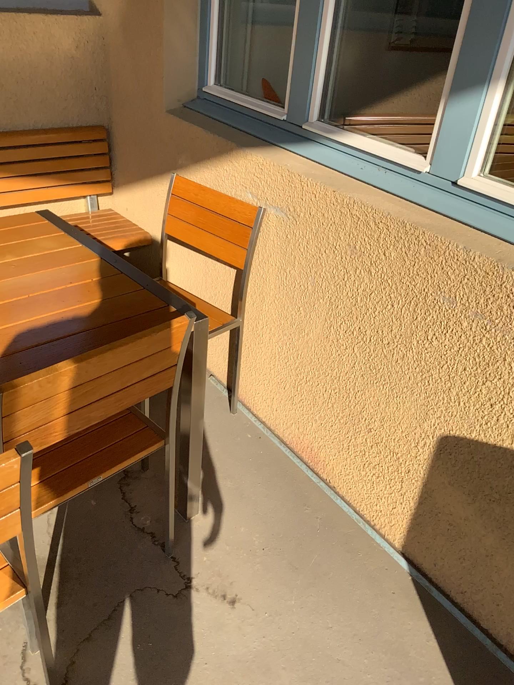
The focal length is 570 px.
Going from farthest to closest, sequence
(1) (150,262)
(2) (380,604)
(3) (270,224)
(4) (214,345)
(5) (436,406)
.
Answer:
(1) (150,262) > (4) (214,345) > (3) (270,224) > (2) (380,604) > (5) (436,406)

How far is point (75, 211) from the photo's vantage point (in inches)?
105

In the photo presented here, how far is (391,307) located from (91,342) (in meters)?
0.80

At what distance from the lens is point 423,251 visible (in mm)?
1435

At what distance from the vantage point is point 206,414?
2.32 metres

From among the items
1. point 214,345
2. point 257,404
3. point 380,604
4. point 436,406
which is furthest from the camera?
point 214,345

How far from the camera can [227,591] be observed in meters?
1.63

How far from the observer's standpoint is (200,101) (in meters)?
2.23

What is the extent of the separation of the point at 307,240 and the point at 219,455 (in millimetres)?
861

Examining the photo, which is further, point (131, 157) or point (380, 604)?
point (131, 157)

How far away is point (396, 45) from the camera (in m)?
3.00

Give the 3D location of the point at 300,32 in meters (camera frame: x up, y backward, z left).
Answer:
(0.95, -1.76, -0.13)

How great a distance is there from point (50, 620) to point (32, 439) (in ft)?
2.21

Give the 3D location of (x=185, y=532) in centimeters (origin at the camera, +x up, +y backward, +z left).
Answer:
(-60, -177, 23)

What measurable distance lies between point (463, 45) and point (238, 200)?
838 millimetres

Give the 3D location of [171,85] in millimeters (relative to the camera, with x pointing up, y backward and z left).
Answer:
(1019, -2279, 347)

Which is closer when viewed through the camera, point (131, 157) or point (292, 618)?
point (292, 618)

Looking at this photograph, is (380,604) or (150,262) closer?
(380,604)

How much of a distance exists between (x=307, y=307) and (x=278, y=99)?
4.22ft

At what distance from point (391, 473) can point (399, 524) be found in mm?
167

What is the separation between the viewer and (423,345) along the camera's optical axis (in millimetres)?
1514

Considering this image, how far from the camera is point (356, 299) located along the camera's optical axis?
65.9 inches

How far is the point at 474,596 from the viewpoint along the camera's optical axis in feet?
5.22
